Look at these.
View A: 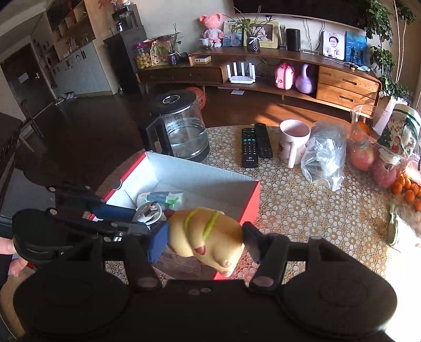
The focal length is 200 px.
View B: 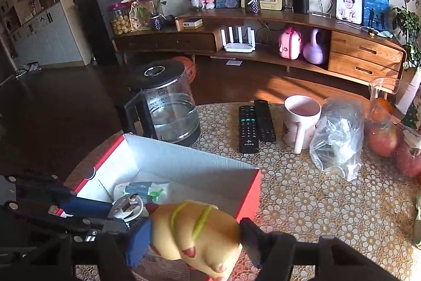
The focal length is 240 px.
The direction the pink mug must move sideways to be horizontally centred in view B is left.
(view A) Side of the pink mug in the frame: right.
